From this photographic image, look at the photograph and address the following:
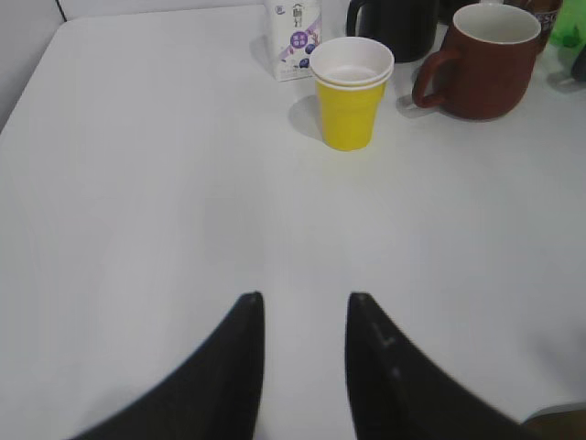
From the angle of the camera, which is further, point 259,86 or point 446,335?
point 259,86

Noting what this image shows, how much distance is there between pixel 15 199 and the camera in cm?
40.1

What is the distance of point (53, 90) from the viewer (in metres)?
0.52

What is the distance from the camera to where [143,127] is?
0.46 meters

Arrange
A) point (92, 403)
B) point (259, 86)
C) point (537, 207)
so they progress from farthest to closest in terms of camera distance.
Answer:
point (259, 86) → point (537, 207) → point (92, 403)

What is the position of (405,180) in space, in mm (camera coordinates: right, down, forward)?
(98, -22, 395)

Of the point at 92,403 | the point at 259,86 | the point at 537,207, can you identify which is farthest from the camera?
the point at 259,86

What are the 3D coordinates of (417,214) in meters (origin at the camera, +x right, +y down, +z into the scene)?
(0.102, 0.007, 0.369)

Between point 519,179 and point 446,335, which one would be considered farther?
point 519,179

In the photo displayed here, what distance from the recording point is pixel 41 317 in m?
0.32

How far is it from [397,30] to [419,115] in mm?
109

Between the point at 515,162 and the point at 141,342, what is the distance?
342 millimetres

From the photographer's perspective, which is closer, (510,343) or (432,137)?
(510,343)

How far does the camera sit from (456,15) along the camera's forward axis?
1.403 feet

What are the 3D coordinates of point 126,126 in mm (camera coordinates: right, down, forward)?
(-170, -80, 464)

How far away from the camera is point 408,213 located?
0.37 m

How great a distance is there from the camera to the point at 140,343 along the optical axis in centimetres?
30.4

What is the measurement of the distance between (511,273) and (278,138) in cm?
23.5

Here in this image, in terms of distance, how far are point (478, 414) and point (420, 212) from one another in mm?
313

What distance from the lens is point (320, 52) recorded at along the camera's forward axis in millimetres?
400

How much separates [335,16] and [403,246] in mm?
389

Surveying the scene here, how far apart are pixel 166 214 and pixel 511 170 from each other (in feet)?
0.99

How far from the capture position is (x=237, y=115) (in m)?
0.47
